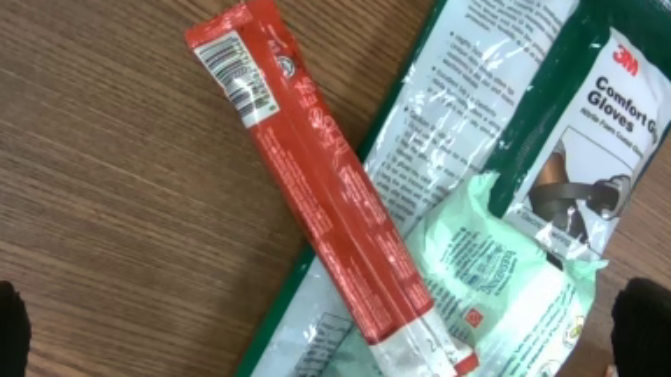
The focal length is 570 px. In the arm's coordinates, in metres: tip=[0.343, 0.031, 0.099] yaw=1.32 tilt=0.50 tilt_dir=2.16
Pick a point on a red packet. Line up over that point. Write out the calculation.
Red packet: at (323, 216)
Where the gripper would land: (212, 178)
Error right in the image ~ 0.033 m
Error up in the image ~ -0.010 m
Image right, in the arm's axes = (cos(yaw), sin(yaw)) = (cos(1.32), sin(1.32)) = (0.248, 0.969)
Image up, in the arm's axes = (-sin(yaw), cos(yaw)) = (-0.969, 0.248)
Move = error right * image right + error up * image up = 0.033 * (0.248, 0.969) + (-0.010) * (-0.969, 0.248) = (0.018, 0.029) m
New position = tip + move = (0.343, 0.031) + (0.018, 0.029) = (0.361, 0.060) m
Distance to move = sqrt(0.018**2 + 0.029**2) = 0.034 m
Already lined up (within 0.02 m)? 0.034 >= 0.02, so no
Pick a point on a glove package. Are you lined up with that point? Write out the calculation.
Glove package: at (533, 128)
Where the gripper would land: (212, 178)
Error right in the image ~ 0.128 m
Error up in the image ~ 0.014 m
Image right, in the arm's axes = (cos(yaw), sin(yaw)) = (cos(1.32), sin(1.32)) = (0.248, 0.969)
Image up, in the arm's axes = (-sin(yaw), cos(yaw)) = (-0.969, 0.248)
Move = error right * image right + error up * image up = 0.128 * (0.248, 0.969) + 0.014 * (-0.969, 0.248) = (0.018, 0.128) m
New position = tip + move = (0.343, 0.031) + (0.018, 0.128) = (0.361, 0.159) m
Distance to move = sqrt(0.018**2 + 0.128**2) = 0.129 m
Lined up (within 0.02 m)? 0.129 >= 0.02, so no
